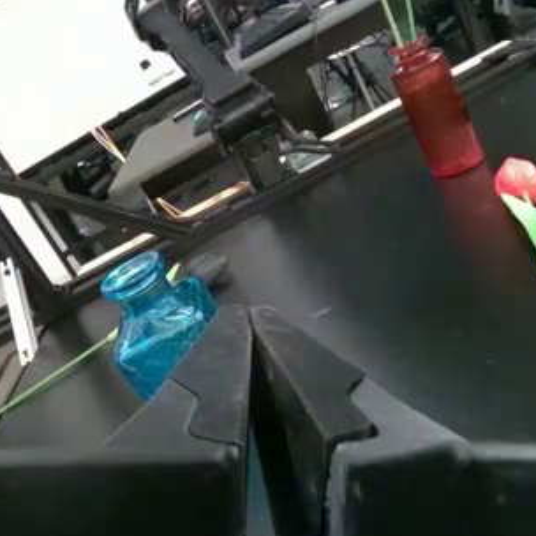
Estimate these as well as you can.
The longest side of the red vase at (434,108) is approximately 13.3 cm.
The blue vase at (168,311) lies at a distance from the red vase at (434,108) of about 33.8 cm.
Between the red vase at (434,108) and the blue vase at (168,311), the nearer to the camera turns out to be the blue vase.
